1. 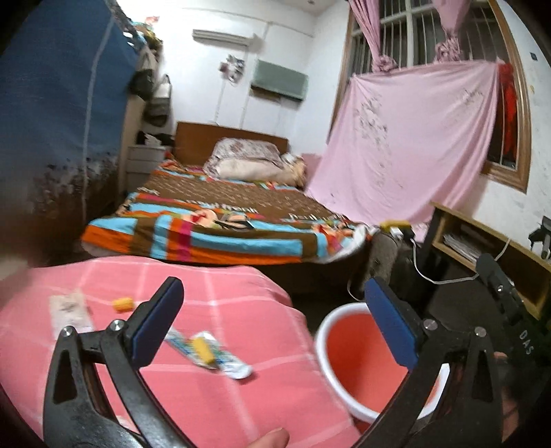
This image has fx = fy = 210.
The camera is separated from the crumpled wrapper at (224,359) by 0.19 metres.
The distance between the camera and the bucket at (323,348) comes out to 0.26 metres.
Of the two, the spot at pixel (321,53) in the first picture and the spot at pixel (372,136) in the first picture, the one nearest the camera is the spot at pixel (372,136) in the first picture.
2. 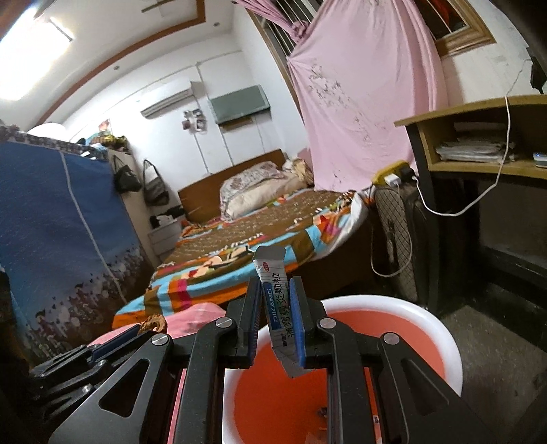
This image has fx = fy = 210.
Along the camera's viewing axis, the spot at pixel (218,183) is 2.52 metres out.
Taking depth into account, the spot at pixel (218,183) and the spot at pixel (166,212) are 0.75 metres apart.
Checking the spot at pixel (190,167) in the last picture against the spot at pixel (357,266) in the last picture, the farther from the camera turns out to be the spot at pixel (190,167) in the last picture.
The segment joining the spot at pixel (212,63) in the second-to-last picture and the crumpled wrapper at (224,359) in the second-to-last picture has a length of 2.89 metres.
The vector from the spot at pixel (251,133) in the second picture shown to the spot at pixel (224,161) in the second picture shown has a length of 0.51 metres.
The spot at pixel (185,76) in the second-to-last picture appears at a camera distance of 2.01 metres.
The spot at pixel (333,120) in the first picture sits 1.85 metres from the camera.
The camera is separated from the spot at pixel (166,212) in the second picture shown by 2.40 metres.
